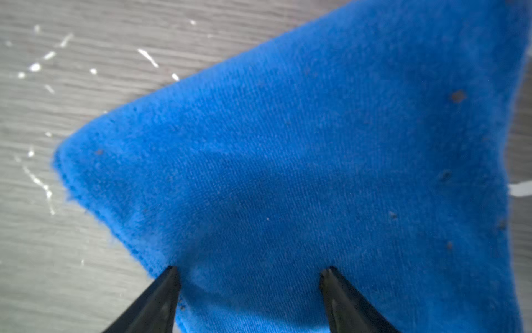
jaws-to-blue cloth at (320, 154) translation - Right 2.4 cm, up 5.9 cm, forward 0.7 cm
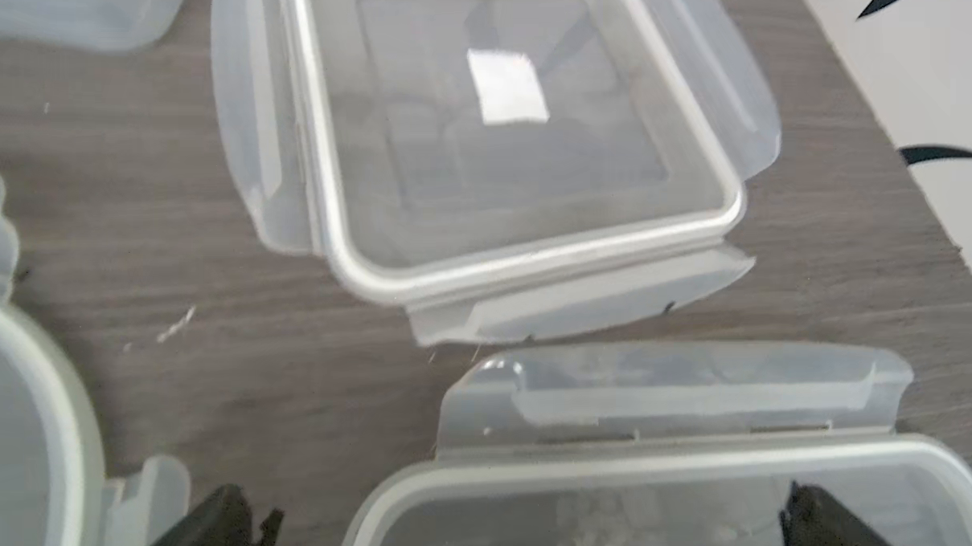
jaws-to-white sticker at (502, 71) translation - Left 1.9 cm, up 3.1 cm, forward 17.2 cm
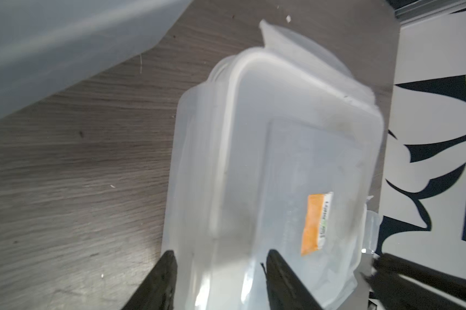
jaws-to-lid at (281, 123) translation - Right 4.1 cm, up 5.3 cm, forward 5.3 cm
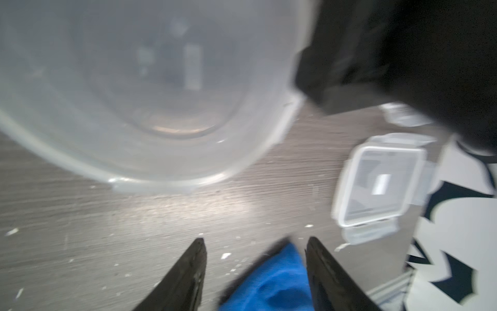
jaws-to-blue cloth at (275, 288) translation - Right 3.5 cm, down 19.7 cm, forward 8.0 cm
